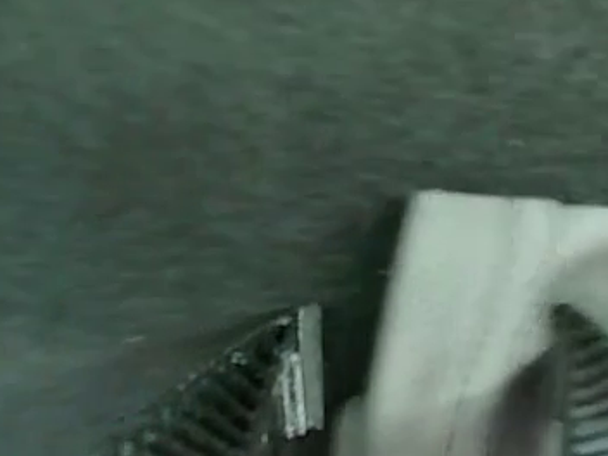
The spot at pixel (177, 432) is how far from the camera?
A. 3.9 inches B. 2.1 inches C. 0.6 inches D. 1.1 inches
A
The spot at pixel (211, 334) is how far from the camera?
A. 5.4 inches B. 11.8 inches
A
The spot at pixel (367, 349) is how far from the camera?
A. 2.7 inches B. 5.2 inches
B
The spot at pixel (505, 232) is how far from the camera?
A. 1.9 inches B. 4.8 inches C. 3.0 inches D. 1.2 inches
B
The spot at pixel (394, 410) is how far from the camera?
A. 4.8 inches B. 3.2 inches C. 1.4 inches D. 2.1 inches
A
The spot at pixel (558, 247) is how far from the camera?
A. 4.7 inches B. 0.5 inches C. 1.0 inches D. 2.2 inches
A
